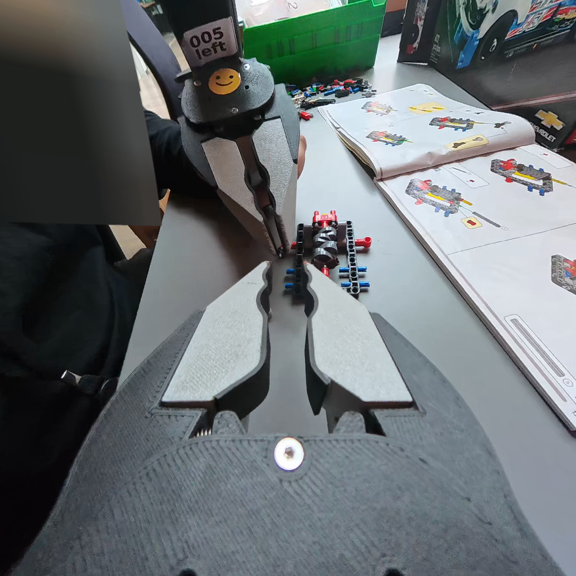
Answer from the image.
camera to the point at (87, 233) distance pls Roughly 0.296 m from the viewpoint.
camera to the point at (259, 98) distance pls Roughly 0.182 m from the viewpoint.
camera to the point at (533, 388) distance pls Roughly 0.150 m from the viewpoint.
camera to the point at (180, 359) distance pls Roughly 0.075 m from the viewpoint.
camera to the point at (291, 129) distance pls Roughly 0.179 m from the viewpoint.
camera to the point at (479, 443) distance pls Roughly 0.055 m from the viewpoint.
